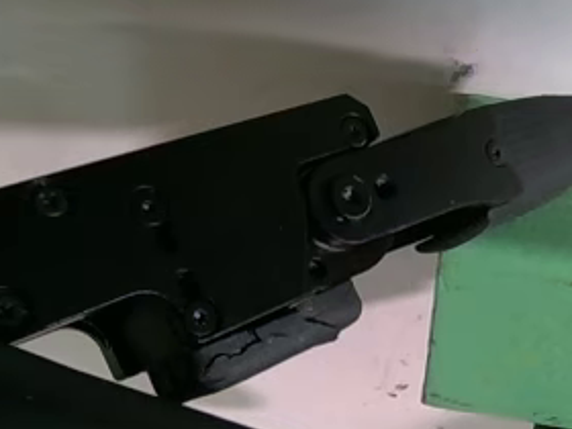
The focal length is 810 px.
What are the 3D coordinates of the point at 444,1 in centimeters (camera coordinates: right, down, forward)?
(3.0, -4.0, 15.3)

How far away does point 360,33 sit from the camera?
0.164 metres

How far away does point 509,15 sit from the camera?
0.496 ft

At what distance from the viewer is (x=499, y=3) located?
0.150 meters

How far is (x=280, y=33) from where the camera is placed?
17.0 cm

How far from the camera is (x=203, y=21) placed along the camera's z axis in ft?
0.569

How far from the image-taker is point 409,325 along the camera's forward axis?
237 millimetres

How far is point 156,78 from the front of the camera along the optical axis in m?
0.189

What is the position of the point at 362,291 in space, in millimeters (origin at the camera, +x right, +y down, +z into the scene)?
(22, 22, 232)

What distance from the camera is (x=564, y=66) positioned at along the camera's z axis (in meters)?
0.156

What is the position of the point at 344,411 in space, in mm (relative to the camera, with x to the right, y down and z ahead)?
(21, 71, 287)

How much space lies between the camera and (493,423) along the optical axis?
0.270 meters
